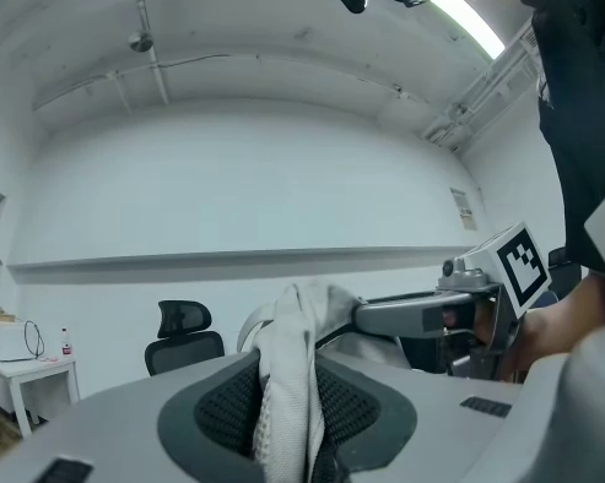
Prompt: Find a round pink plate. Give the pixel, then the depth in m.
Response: No round pink plate in view, so I can't say.

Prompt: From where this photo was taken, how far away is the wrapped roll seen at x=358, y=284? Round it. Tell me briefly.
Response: I can't answer that: there isn't a wrapped roll in the photo.

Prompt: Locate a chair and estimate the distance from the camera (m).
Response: x=185, y=338, 0.7 meters

